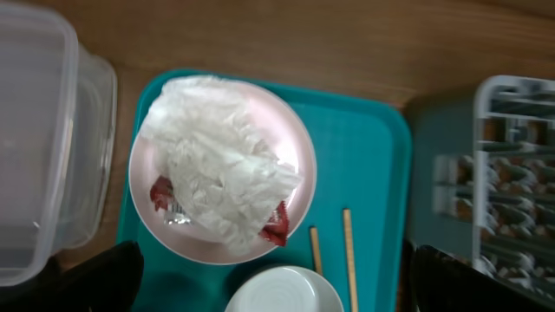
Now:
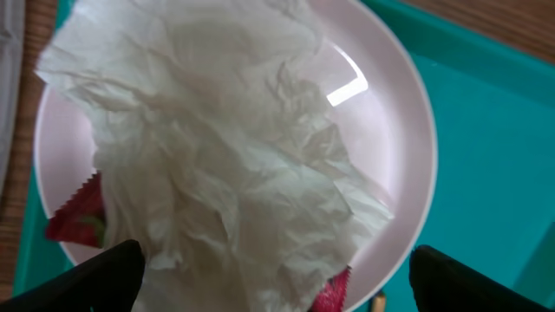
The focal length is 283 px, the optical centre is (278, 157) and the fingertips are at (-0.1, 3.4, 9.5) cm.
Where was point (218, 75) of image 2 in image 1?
[206, 125]
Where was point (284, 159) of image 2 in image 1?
[241, 154]
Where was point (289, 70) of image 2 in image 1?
[237, 119]
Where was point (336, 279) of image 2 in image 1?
[278, 207]
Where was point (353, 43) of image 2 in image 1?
[262, 103]
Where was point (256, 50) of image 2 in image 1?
[220, 113]
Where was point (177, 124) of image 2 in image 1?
[194, 145]
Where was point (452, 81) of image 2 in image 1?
[314, 111]
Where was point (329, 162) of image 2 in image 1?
[262, 152]
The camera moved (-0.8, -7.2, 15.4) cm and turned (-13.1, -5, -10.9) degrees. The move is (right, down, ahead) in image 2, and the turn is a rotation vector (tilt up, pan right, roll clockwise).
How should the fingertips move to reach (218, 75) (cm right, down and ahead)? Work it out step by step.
Same point in image 1: (206, 125)
Lens distortion: small, but there's too little parallax to triangulate reliably
Estimated depth ≈ 13.0 cm
Right of the camera = (x − centre x) × depth ÷ focal length = (218 − 278) × 13.0 ÷ 283 = -2.8 cm
Down from the camera = (y − centre y) × depth ÷ focal length = (75 − 157) × 13.0 ÷ 283 = -3.8 cm
Offset = (right, down, depth) − fingertips = (-2.8, -3.8, 13.0) − (-0.1, 3.4, 9.5) = (-2.7, -7.2, 3.5) cm
Between the fingers? no
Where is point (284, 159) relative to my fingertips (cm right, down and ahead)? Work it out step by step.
Same point in image 1: (241, 154)
Lens distortion: small
Without the rotation = (241, 154) rotated by (13.1, 5, 10.9) degrees = (273, 84)
Shift in y = 84 − 159 = -75 px
Pixels from centre = 84 − 157 = -73 px
Depth = (focal length × move down − pixels from centre × move ahead) ÷ shift = (283 × (-7.2) − (-73) × 15.4) ÷ (-75) = (-2037.6 − (-1124.2)) ÷ (-75) = -913.4 ÷ (-75) = 12.2 cm
Right of the camera = (x − centre x) × depth ÷ focal length = (284 − 278) × 12.2 ÷ 283 = 0.3 cm
Down from the camera = (y − centre y) × depth ÷ focal length = (159 − 157) × 12.2 ÷ 283 = 0.1 cm
Offset = (right, down, depth) − fingertips = (0.3, 0.1, 12.2) − (-0.1, 3.4, 9.5) = (0.4, -3.3, 2.7) cm
Between the fingers? no
